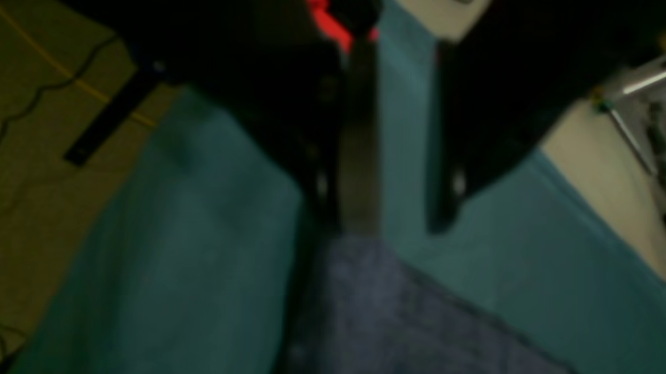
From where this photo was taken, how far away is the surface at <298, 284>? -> 16.8 cm
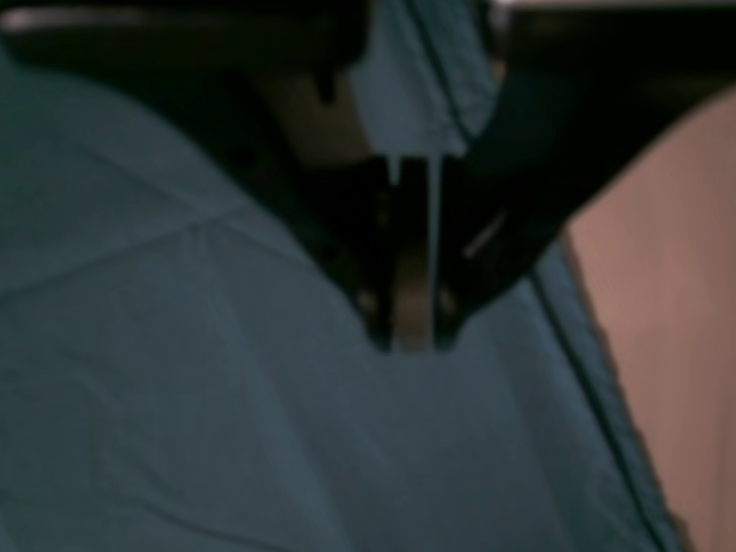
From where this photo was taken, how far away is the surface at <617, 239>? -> 26.3 cm
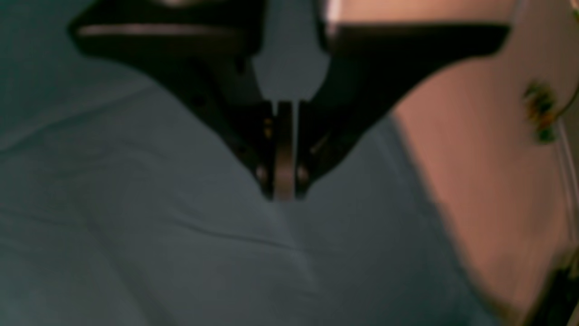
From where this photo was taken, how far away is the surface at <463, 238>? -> 30.4 cm
